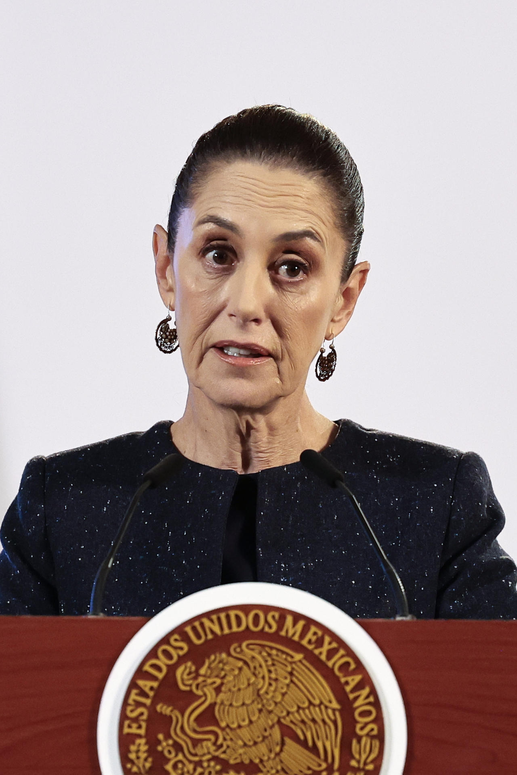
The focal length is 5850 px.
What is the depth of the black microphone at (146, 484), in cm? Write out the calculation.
Edges: (176, 452), (89, 615)
Actual size across the line of sight ≈ 14.4 cm
Apparent size = √((176 − 89)² + (615 − 452)²) = 185 px
Distance = focal length × actual size / apparent size = 5850 × 14.4 / 185 = 455.4 cm
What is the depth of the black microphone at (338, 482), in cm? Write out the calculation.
Edges: (309, 449), (413, 617)
Actual size across the line of sight ≈ 15.4 cm
Apparent size = √((413 − 309)² + (617 − 449)²) = 198 px
Distance = focal length × actual size / apparent size = 5850 × 15.4 / 198 = 455.0 cm
